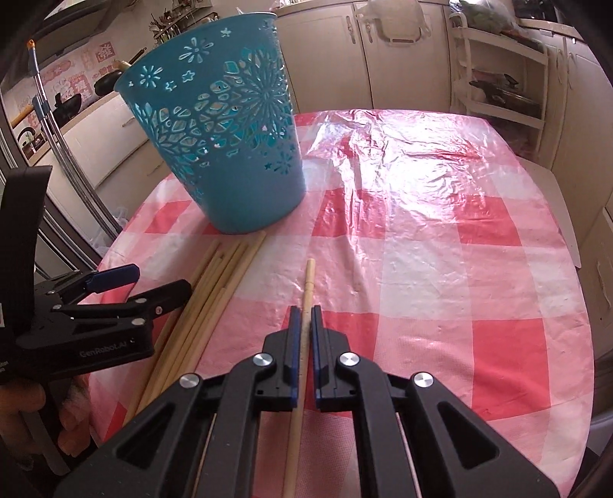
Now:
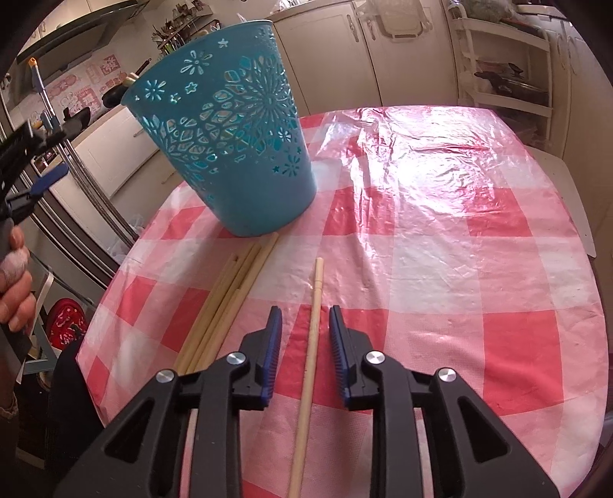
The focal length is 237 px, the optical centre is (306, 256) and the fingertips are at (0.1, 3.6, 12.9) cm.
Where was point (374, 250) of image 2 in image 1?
[364, 253]
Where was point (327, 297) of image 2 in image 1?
[316, 299]
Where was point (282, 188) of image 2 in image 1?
[272, 185]
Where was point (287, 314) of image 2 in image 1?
[273, 315]
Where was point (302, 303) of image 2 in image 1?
[290, 305]
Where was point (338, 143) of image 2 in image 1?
[330, 143]
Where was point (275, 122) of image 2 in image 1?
[270, 118]
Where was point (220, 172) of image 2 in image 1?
[211, 166]
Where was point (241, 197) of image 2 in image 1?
[230, 193]
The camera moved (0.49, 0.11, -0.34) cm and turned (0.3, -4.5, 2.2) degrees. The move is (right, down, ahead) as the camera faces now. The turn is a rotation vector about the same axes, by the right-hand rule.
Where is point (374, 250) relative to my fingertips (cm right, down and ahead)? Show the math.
Same point in image 1: (364, 253)
Lens distortion: small
Without the rotation = (364, 253) rotated by (-0.3, 4.5, -2.2) degrees = (384, 252)
Shift in x = 384 − 374 = 10 px
Pixels from centre = 384 − 306 = 78 px
Depth = (focal length × move right − pixels from centre × move ahead) ÷ shift = (237 × 0.49 − 78 × (-0.34)) ÷ 10 = (116.13 − (-26.52)) ÷ 10 = 142.65 ÷ 10 = 14.3 cm
Right of the camera = (x − centre x) × depth ÷ focal length = (374 − 306) × 14.3 ÷ 237 = 4.1 cm
Down from the camera = (y − centre y) × depth ÷ focal length = (250 − 256) × 14.3 ÷ 237 = -0.4 cm
Offset = (right, down, depth) − fingertips = (4.1, -0.4, 14.3) − (0.1, 3.6, 12.9) = (4.0, -4.0, 1.4) cm
Would the fingertips close on that exact spot? no
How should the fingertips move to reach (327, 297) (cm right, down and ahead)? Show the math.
Same point in image 1: (316, 299)
Lens distortion: small
Without the rotation = (316, 299) rotated by (-0.3, 4.5, -2.2) degrees = (336, 300)
Shift in x = 336 − 327 = 9 px, too small to triangulate
Estimated depth ≈ 14.0 cm
Right of the camera = (x − centre x) × depth ÷ focal length = (327 − 306) × 14.0 ÷ 237 = 1.2 cm
Down from the camera = (y − centre y) × depth ÷ focal length = (297 − 256) × 14.0 ÷ 237 = 2.4 cm
Offset = (right, down, depth) − fingertips = (1.2, 2.4, 14.0) − (0.1, 3.6, 12.9) = (1.1, -1.2, 1.1) cm
Would the fingertips close on that exact spot? maybe
